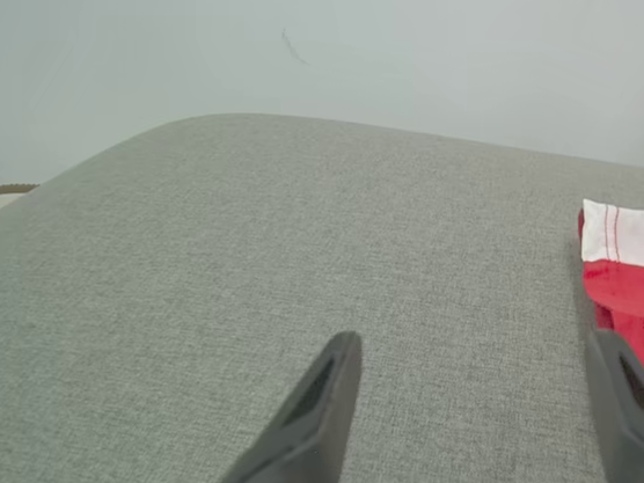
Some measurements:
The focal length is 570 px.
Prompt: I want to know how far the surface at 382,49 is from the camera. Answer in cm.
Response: 58.3

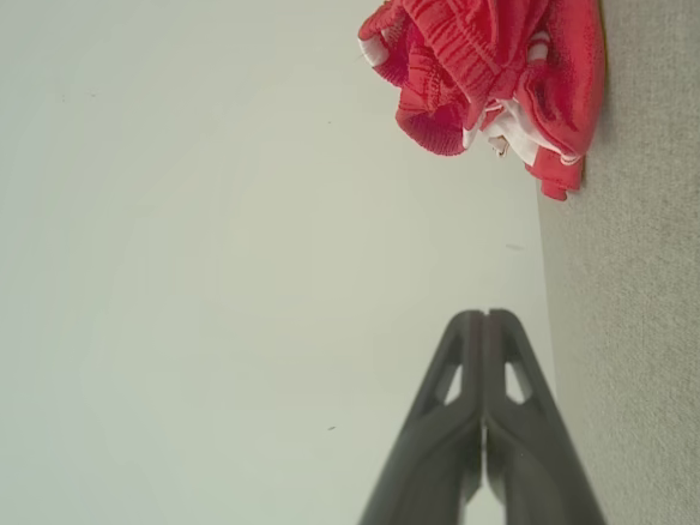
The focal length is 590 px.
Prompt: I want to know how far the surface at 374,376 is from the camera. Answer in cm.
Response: 65.9

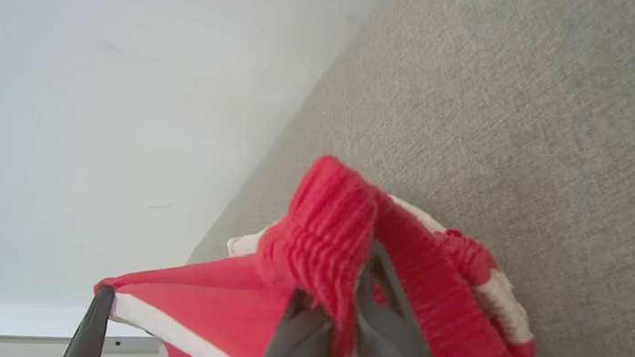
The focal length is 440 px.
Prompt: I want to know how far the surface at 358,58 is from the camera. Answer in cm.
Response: 21.6

